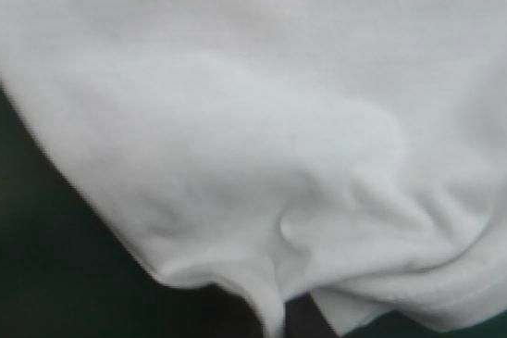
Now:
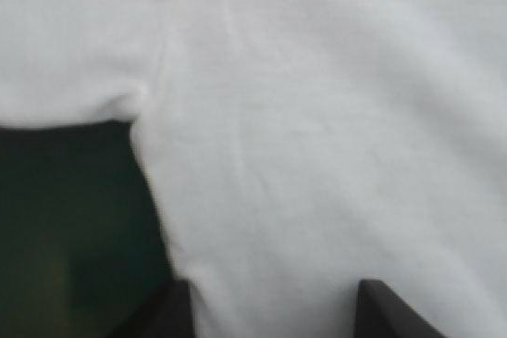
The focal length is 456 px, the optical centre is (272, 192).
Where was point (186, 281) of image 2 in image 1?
on the gripper
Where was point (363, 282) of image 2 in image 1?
on the gripper
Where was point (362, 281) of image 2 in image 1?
on the gripper
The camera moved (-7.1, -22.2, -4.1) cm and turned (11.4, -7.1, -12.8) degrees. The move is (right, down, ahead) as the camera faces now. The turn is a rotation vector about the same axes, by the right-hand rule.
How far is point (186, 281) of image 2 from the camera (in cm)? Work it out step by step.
Match in image 1: it moves with the camera, so can't triangulate
Estimated depth ≈ 11.4 cm
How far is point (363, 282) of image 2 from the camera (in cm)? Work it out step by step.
Match in image 1: it moves with the camera, so can't triangulate
Estimated depth ≈ 11.4 cm
